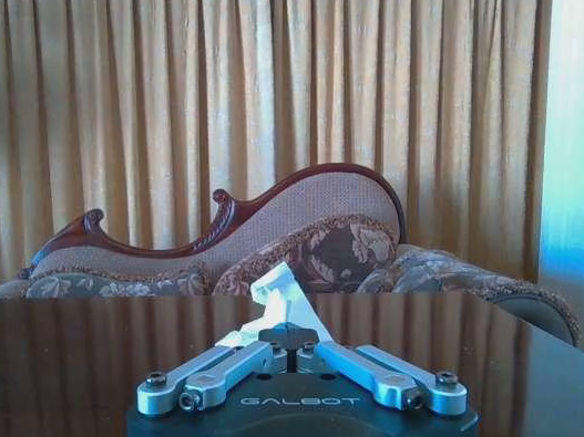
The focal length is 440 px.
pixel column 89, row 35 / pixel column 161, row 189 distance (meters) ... 0.91
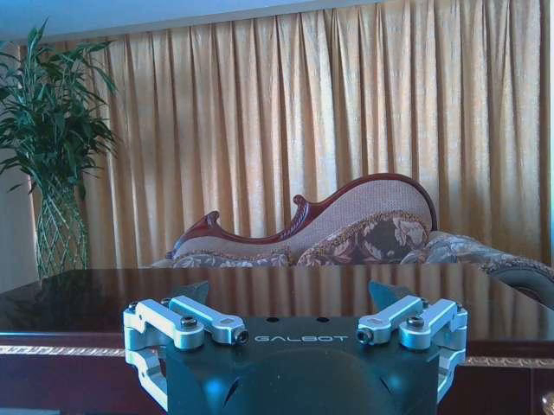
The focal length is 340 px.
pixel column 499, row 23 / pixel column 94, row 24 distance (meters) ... 2.94
